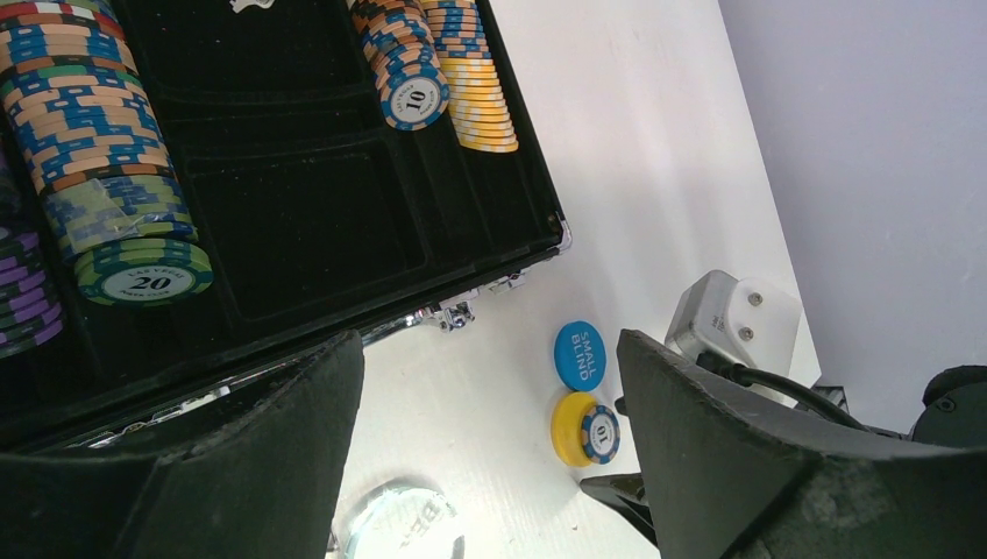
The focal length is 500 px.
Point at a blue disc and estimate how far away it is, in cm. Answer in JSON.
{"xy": [581, 352], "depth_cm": 35.4}
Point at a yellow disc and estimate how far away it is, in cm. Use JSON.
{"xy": [577, 402], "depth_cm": 34.3}
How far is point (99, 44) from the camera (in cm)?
16.5
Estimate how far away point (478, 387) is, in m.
0.298
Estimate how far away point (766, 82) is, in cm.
68.8
